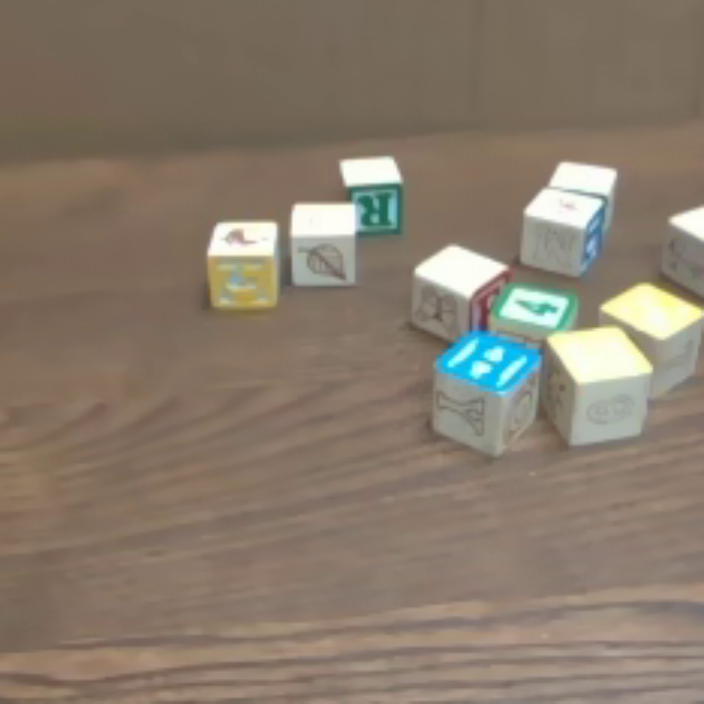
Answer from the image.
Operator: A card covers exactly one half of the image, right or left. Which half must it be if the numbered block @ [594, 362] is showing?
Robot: left
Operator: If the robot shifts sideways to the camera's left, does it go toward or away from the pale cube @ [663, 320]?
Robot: away from
